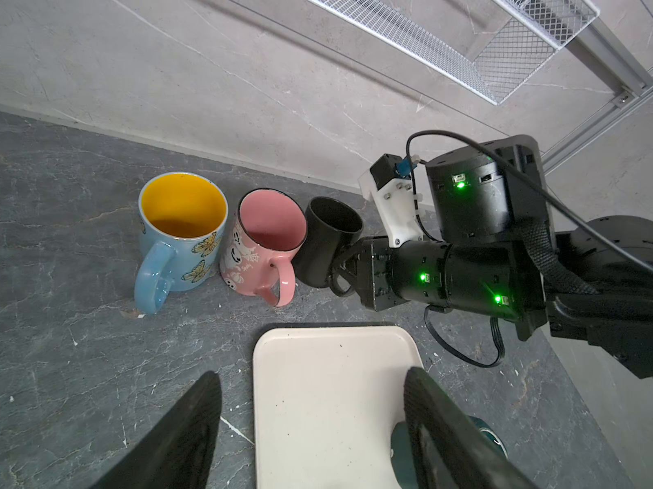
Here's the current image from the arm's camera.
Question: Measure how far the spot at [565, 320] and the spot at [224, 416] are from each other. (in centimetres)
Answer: It comes to 31.2 cm.

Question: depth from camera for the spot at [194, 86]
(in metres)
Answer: That's 0.409 m.

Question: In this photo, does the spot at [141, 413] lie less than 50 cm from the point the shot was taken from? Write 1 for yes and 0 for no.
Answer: 1

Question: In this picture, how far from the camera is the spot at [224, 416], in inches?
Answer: 11.8 in from the camera.

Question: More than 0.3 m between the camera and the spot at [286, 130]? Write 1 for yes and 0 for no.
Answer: 1

